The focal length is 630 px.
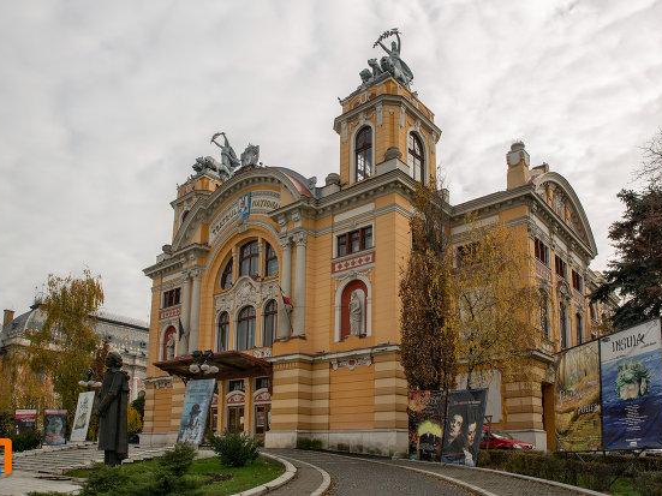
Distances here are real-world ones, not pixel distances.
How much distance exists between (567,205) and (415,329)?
675 inches

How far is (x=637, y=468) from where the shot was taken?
16658 millimetres

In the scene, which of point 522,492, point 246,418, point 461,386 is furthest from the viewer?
point 246,418

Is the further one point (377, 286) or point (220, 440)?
point (377, 286)

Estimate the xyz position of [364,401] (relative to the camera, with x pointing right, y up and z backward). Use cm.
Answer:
(150, -685, -2826)

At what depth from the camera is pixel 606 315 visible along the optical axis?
145 ft

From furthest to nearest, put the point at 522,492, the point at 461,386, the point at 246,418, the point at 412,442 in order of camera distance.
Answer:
the point at 246,418 → the point at 461,386 → the point at 412,442 → the point at 522,492

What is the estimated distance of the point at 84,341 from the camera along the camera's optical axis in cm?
4325

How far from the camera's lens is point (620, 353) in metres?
15.5

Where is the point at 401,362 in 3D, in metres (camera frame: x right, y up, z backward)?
(2.72, -4.38, -24.32)

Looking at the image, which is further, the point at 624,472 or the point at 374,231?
the point at 374,231

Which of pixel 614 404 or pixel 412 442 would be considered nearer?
pixel 614 404

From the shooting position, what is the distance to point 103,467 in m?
9.64

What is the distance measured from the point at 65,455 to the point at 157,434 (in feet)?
42.3

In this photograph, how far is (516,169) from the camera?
30.9 meters

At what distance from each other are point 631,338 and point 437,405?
8220 millimetres

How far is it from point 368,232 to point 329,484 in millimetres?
17150

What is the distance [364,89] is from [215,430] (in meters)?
20.3

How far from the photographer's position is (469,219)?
2646 cm

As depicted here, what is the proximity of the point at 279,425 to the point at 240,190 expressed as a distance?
557 inches

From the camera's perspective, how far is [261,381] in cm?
3331

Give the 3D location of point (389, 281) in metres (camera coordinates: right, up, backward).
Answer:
(2.65, -1.51, -28.56)

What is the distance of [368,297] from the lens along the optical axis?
2961cm
